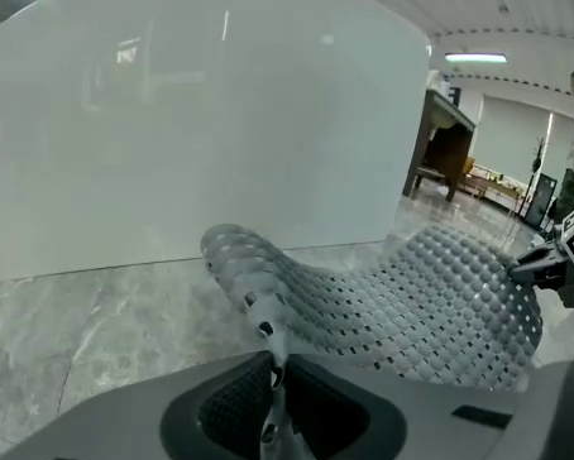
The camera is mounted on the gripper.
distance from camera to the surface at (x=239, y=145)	309 millimeters
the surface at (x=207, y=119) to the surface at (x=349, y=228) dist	375 millimeters
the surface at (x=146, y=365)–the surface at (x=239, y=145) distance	346 millimeters
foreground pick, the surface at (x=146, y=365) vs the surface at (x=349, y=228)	the surface at (x=146, y=365)
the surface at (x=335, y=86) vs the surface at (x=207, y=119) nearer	the surface at (x=207, y=119)
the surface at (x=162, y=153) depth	265 millimeters
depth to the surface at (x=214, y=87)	261 millimeters
